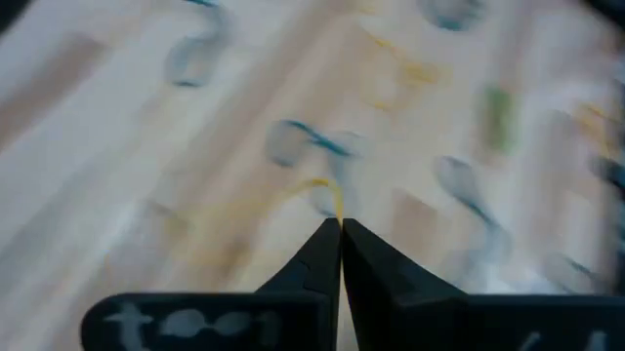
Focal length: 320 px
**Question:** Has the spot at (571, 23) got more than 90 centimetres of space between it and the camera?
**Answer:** no

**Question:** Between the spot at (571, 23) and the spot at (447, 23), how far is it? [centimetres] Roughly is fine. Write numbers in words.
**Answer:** twenty-three centimetres

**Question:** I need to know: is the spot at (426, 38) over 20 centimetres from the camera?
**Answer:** yes

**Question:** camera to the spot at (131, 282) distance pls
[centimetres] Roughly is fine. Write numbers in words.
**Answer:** twenty centimetres

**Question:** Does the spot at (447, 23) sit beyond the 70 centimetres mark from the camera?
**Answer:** no

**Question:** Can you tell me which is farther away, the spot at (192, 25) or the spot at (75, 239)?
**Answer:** the spot at (192, 25)

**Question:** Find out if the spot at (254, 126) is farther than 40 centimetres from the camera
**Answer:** no

